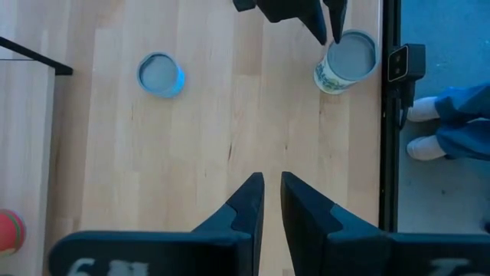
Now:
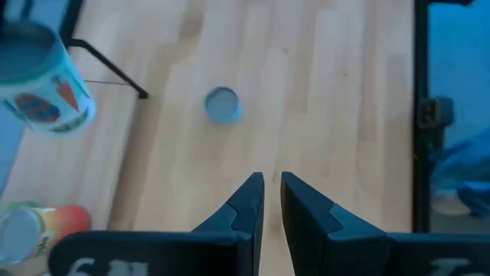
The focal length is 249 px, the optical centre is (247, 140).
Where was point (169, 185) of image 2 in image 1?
[112, 173]
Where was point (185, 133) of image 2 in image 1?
[122, 112]
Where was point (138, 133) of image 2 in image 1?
[68, 117]
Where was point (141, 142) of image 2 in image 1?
[72, 128]
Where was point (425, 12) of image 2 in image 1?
out of view
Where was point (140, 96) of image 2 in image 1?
[59, 73]
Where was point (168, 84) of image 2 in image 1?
[95, 54]
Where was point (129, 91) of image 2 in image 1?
[43, 69]
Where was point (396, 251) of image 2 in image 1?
on the gripper
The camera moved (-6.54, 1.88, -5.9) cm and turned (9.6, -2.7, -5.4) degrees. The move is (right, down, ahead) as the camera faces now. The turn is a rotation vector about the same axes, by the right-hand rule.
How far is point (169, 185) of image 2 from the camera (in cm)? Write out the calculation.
In image 1: (112, 173)
Lens distortion: small
With the camera's turn undone = (112, 173) rotated by (-9.6, 2.7, 5.4) degrees = (118, 203)
Disparity in x = 118 - 169 = -51 px
Pixels from centre = 118 - 247 = -129 px
Depth = (focal length × move right - pixels from centre × move ahead) / disparity = (249 × (-6.54) - (-129) × (-5.9)) / (-51) = (-1628.46 - 761.1) / (-51) = -2389.56 / (-51) = 46.9 cm
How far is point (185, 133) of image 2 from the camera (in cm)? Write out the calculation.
In image 1: (122, 112)
Lens distortion: small
With the camera's turn undone = (122, 112) rotated by (-9.6, 2.7, 5.4) degrees = (138, 143)
Disparity in x = 138 - 185 = -47 px
Pixels from centre = 138 - 247 = -109 px
Depth = (focal length × move right - pixels from centre × move ahead) / disparity = (249 × (-6.54) - (-109) × (-5.9)) / (-47) = (-1628.46 - 643.1) / (-47) = -2271.56 / (-47) = 48.3 cm
